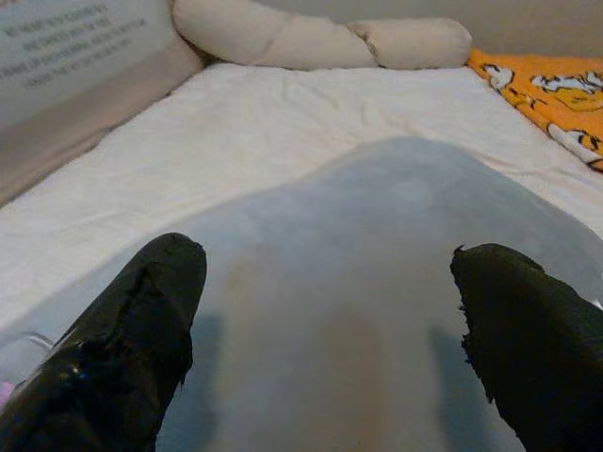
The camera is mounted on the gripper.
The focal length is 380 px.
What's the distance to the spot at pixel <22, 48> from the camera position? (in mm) 493 mm
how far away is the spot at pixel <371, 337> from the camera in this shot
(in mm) 135 mm
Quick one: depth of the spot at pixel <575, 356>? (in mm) 63 mm
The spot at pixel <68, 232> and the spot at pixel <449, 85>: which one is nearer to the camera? the spot at pixel <68, 232>
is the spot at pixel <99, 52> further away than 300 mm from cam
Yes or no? yes
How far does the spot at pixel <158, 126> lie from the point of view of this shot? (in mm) 633 mm
